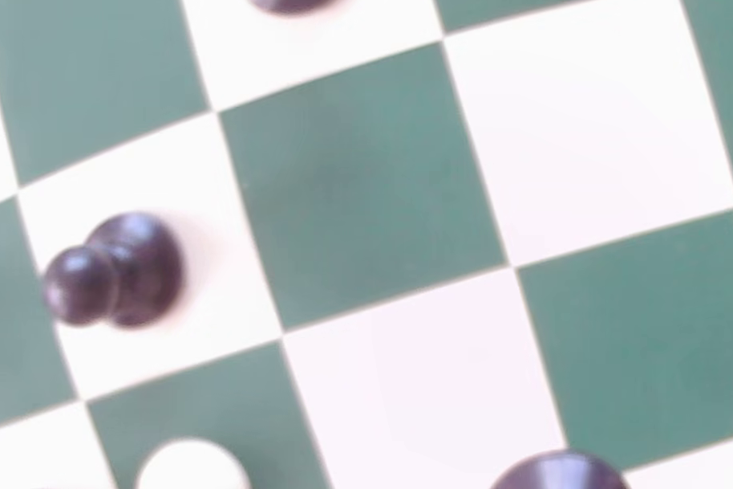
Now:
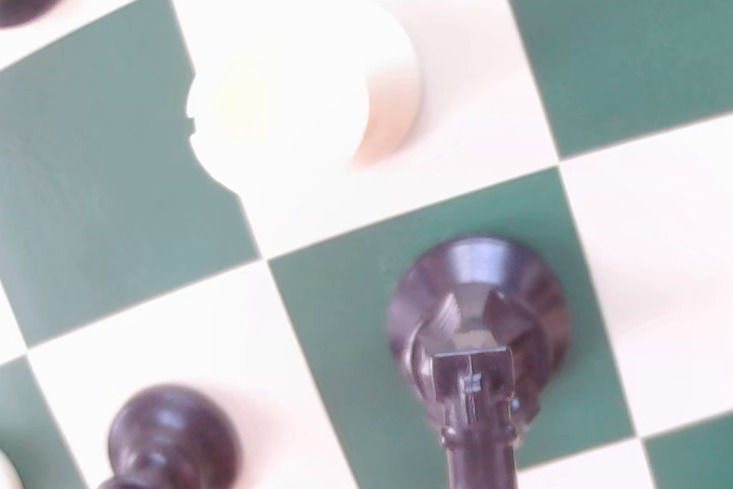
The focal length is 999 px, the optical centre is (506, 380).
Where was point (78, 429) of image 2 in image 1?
out of view
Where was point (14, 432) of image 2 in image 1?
out of view
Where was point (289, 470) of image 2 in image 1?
out of view
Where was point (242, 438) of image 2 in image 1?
out of view
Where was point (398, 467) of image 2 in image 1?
out of view
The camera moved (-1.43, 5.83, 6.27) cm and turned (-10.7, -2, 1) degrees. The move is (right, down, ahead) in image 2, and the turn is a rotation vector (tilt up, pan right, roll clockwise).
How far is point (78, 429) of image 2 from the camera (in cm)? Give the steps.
Same point in image 1: out of view, so can't triangulate
Depth ≈ 12.7 cm
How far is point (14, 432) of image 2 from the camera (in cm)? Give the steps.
Same point in image 1: out of view, so can't triangulate
Depth ≈ 12.6 cm
